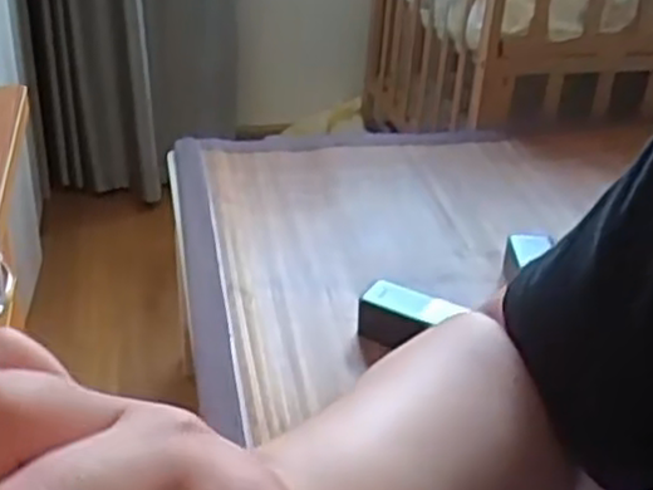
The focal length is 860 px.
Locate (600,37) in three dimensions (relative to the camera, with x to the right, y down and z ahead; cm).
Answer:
(47.3, -36.8, 158.2)

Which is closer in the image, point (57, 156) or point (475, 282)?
point (475, 282)

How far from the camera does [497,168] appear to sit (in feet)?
4.733

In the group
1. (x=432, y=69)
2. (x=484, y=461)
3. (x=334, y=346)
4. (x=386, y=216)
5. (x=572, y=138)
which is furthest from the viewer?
(x=432, y=69)

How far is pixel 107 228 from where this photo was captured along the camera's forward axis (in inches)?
73.91

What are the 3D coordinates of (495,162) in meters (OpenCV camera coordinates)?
(0.270, -0.137, 1.463)

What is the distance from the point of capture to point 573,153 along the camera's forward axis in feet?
4.853

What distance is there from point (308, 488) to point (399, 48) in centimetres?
188.2

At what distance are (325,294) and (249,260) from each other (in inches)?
4.37

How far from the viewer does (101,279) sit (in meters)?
1.805

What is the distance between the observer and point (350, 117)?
2.295 meters

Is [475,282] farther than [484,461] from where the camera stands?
Yes

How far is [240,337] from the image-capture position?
961 mm

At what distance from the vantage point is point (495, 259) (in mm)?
1184

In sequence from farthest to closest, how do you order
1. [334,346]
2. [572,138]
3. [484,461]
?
[572,138], [334,346], [484,461]

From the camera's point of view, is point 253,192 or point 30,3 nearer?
point 253,192

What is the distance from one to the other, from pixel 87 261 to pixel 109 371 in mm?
370

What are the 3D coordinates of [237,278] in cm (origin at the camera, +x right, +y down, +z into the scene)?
(-11.3, 4.2, 108.6)

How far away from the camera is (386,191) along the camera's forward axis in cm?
134.2

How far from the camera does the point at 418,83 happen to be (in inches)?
81.04

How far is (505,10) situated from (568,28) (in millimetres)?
125

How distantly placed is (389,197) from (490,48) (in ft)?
1.204

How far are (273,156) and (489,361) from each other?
102.8 centimetres
